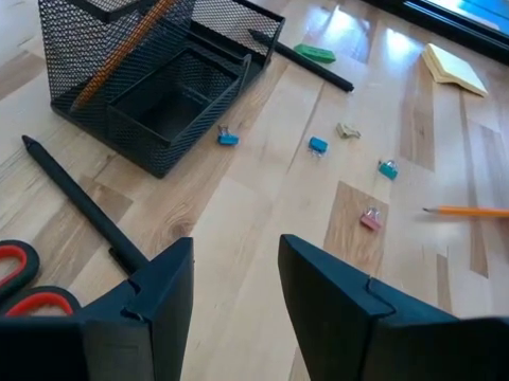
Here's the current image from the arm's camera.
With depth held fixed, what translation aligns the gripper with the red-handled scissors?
Left 11.2 centimeters, down 5.5 centimeters
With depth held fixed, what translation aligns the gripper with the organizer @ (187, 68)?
Left 2.8 centimeters, up 5.6 centimeters
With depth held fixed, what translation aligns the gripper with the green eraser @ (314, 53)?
Right 11.6 centimeters, up 7.4 centimeters
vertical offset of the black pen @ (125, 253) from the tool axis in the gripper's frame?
Down 4.7 centimeters
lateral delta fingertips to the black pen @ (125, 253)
Left 5.8 centimeters
